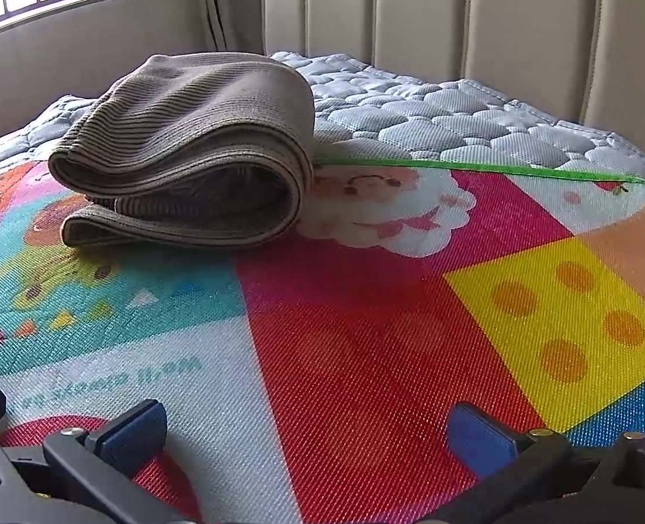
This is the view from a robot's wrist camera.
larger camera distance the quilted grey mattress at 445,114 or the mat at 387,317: The quilted grey mattress
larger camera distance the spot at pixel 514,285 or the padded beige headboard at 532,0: The padded beige headboard at 532,0
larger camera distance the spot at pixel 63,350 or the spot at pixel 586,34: The spot at pixel 586,34
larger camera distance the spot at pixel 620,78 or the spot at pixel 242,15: The spot at pixel 242,15
